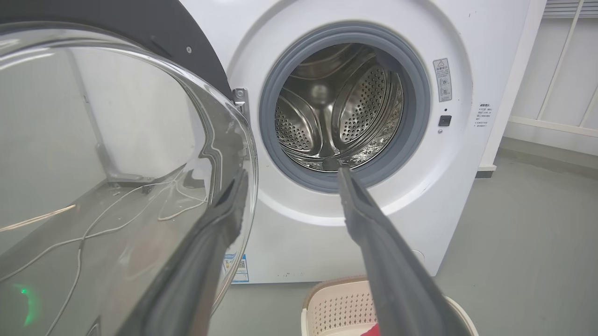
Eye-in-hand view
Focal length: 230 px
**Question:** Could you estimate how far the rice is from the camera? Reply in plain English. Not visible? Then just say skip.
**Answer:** skip

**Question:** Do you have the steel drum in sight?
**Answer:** Yes

